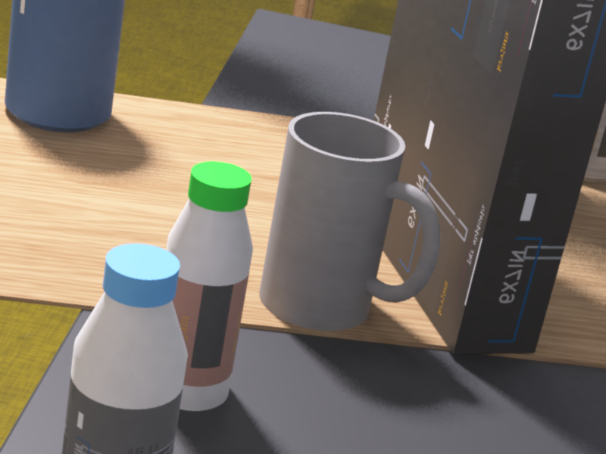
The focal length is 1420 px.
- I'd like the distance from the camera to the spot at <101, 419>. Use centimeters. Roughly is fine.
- 58 centimeters
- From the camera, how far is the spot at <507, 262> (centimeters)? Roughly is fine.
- 80 centimeters
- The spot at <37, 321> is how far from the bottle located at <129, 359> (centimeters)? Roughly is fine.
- 149 centimeters
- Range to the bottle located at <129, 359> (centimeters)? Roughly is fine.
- 57 centimeters
